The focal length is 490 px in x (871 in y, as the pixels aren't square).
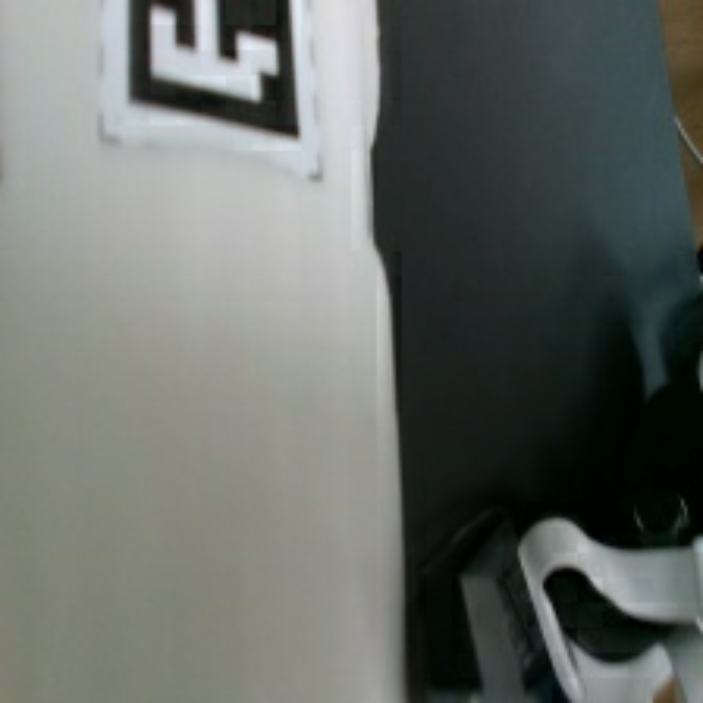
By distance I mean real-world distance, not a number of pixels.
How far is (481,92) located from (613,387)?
0.770ft

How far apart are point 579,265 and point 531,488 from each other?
0.424ft

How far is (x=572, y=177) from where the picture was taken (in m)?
0.382

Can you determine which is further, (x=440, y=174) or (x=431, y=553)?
(x=431, y=553)

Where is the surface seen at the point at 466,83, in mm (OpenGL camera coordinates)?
(73, 99, -331)

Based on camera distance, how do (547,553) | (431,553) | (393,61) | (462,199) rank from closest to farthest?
(393,61)
(462,199)
(547,553)
(431,553)

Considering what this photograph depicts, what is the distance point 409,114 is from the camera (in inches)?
12.79

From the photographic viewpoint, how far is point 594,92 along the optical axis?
1.199ft

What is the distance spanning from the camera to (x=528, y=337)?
415 millimetres

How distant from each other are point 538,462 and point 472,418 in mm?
86

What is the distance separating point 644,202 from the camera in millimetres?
412

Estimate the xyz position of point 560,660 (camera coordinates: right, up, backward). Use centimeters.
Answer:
(17.9, -15.6, -43.8)

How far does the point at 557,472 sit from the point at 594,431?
4.2cm

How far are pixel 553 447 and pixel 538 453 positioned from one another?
0.65 inches

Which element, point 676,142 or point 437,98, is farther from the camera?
point 676,142

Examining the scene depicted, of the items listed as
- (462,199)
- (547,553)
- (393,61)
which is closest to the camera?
(393,61)

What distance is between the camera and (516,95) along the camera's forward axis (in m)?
0.346

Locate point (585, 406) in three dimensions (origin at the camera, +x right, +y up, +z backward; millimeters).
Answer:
(212, -32, -461)

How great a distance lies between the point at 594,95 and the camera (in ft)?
1.202

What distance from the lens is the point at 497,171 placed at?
0.359m

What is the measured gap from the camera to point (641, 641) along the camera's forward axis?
419 mm

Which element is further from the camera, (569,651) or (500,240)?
(569,651)

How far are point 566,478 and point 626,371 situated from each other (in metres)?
0.078
